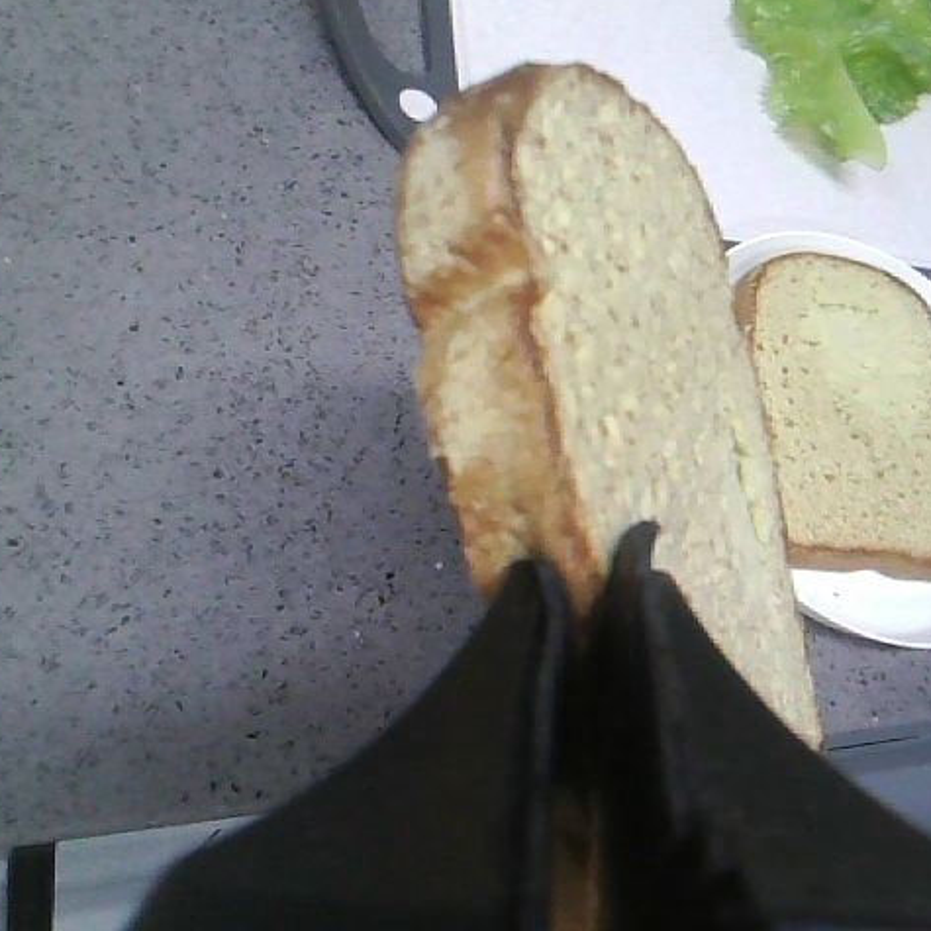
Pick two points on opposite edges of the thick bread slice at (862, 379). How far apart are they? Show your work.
Physical size: about 13.8 cm
Endpoints: (836, 257), (904, 577)
Size in pixels = sqrt((904 - 836)^2 + (577 - 257)^2) = 327 px
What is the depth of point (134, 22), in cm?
35.3
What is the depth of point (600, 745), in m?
0.108
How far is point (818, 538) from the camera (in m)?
0.341
